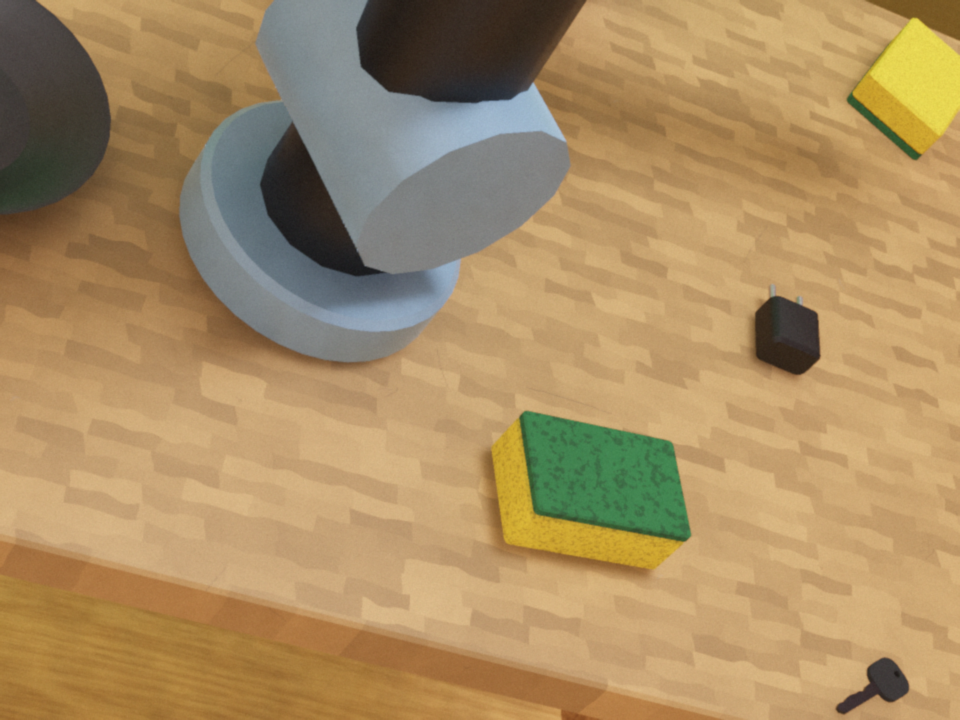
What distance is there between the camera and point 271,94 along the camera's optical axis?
1090mm

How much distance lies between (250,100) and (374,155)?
199 millimetres

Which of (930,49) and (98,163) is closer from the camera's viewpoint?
(98,163)

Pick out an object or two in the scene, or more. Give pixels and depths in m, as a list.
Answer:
- sponge [589, 491]: 0.989 m
- charger [787, 334]: 1.151 m

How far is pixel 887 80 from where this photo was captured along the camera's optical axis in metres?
1.344

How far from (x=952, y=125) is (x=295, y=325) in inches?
24.30

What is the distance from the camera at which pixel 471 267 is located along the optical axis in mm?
1090

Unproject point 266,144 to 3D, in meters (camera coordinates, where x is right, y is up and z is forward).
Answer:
(-0.106, 0.107, 1.015)

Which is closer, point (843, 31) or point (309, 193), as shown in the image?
point (309, 193)

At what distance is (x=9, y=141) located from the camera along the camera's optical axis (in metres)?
0.975

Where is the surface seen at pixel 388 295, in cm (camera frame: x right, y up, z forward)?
(-4.5, 3.2, 99.7)

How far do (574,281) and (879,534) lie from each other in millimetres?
220

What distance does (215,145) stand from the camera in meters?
0.997

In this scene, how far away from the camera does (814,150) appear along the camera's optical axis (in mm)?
1310

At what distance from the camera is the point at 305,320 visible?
97.2cm

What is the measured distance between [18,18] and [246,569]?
0.306 meters

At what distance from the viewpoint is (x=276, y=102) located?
103.6 centimetres
